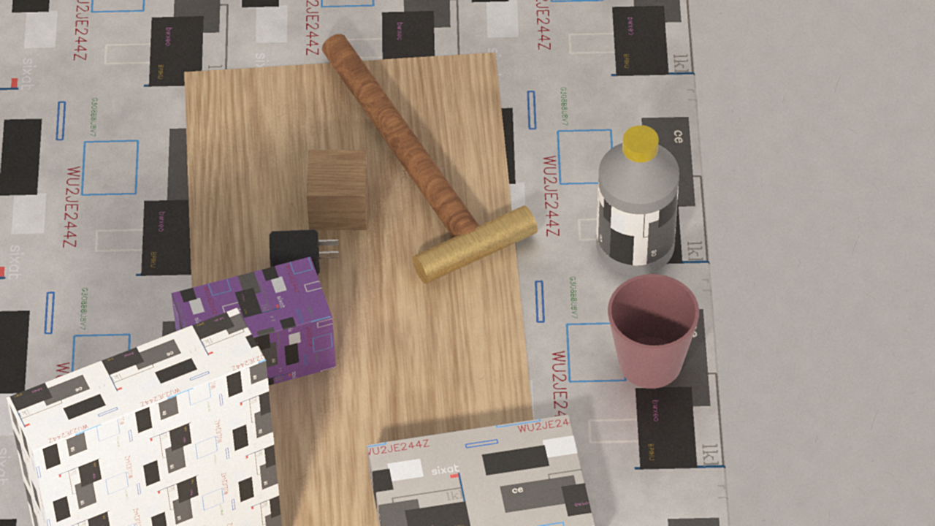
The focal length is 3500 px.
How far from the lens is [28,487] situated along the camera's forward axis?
8.897 feet

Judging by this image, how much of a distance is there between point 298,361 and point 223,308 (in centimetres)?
8.3

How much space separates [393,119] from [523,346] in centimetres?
25.7

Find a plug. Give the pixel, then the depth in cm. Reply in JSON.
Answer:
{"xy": [299, 247], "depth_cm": 301.7}

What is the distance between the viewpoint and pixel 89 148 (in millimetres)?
3129

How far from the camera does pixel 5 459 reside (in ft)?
9.63

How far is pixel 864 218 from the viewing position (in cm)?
421.4

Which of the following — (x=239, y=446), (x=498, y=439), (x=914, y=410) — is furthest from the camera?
(x=914, y=410)

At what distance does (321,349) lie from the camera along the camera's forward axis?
2.96m

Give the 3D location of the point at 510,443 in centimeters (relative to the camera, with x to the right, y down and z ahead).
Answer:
(3.5, 14.9, 289.2)

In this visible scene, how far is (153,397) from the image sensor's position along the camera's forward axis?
262.7 centimetres

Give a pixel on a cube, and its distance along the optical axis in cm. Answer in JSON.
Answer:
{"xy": [337, 189], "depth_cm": 303.4}

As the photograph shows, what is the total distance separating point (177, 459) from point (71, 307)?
1.213 feet

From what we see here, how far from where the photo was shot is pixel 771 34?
438.5cm

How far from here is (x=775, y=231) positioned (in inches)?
165.51

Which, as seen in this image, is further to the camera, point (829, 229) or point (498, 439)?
point (829, 229)

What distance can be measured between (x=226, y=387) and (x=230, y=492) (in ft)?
0.47

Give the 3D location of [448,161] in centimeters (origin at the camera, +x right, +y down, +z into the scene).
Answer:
(-1.7, -9.1, 311.6)

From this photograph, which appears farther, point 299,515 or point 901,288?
point 901,288
